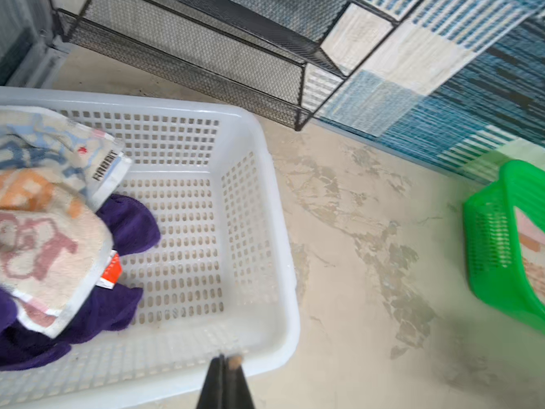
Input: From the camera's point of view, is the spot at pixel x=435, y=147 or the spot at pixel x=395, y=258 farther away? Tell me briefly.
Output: The spot at pixel x=435, y=147 is the more distant one.
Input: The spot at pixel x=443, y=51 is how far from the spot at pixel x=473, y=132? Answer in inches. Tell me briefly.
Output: roughly 8.0 inches
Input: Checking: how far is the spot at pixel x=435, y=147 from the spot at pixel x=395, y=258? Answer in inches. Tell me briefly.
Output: About 10.4 inches, straight-line.
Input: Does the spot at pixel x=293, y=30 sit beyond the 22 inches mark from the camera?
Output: no
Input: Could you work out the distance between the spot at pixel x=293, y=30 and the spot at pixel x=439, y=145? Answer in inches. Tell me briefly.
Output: Roughly 15.6 inches in a straight line.
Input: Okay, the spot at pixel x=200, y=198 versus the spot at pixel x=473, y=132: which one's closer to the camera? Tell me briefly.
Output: The spot at pixel x=200, y=198 is nearer.
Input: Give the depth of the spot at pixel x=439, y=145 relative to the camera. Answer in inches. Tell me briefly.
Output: Depth: 24.4 inches.
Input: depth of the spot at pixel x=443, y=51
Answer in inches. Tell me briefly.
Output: The camera is 17.4 inches from the spot at pixel x=443, y=51.
